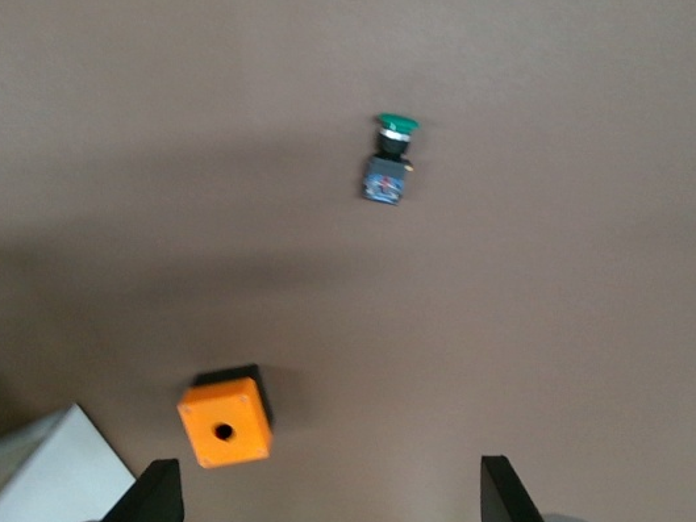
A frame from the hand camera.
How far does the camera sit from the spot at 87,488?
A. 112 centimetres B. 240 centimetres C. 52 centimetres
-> C
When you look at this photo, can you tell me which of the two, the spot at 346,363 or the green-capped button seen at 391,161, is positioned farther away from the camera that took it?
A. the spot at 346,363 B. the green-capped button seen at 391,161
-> A
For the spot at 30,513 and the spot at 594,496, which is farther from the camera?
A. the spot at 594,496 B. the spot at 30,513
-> A
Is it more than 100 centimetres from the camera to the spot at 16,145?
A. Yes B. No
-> B
